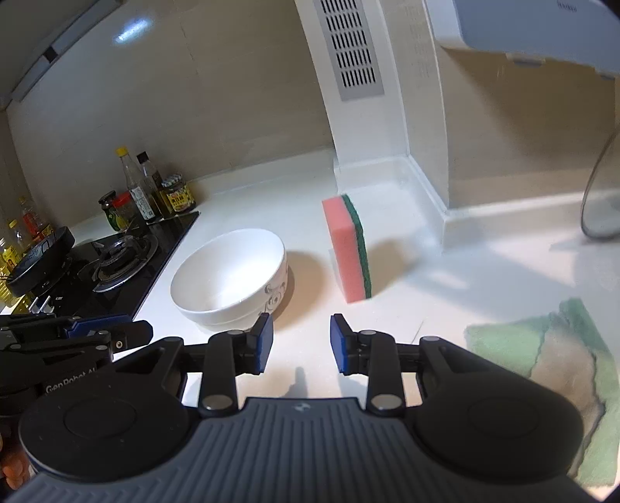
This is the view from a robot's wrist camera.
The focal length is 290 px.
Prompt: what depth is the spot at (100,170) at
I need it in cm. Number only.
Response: 73.0

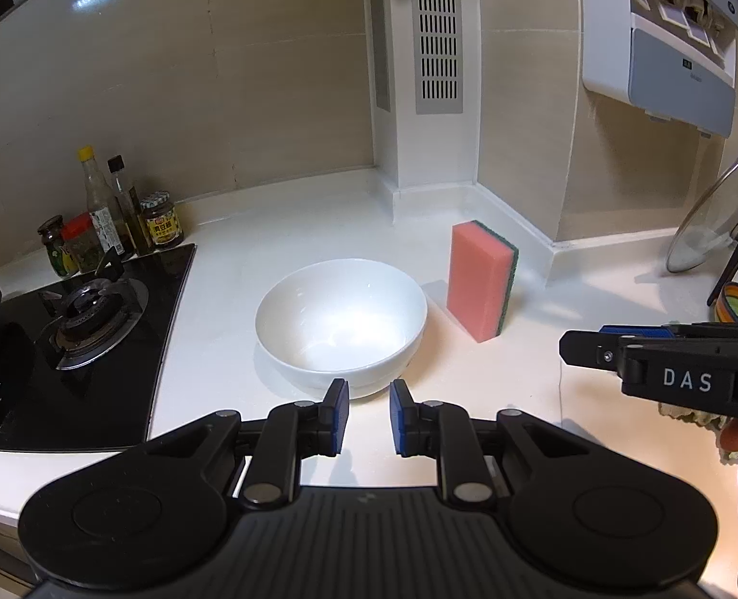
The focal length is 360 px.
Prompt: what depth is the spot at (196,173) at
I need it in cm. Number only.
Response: 60.7

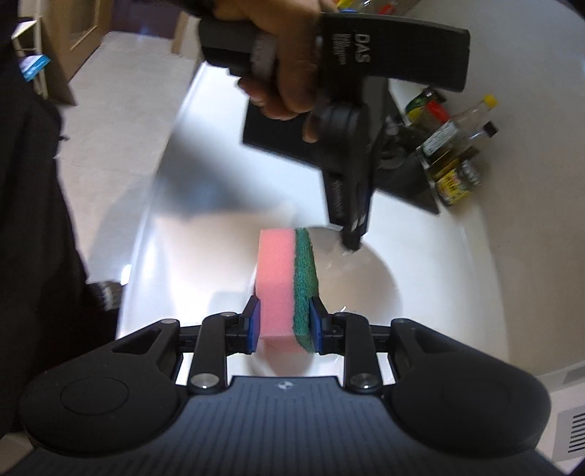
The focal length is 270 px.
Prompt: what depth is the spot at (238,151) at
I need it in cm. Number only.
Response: 35.5

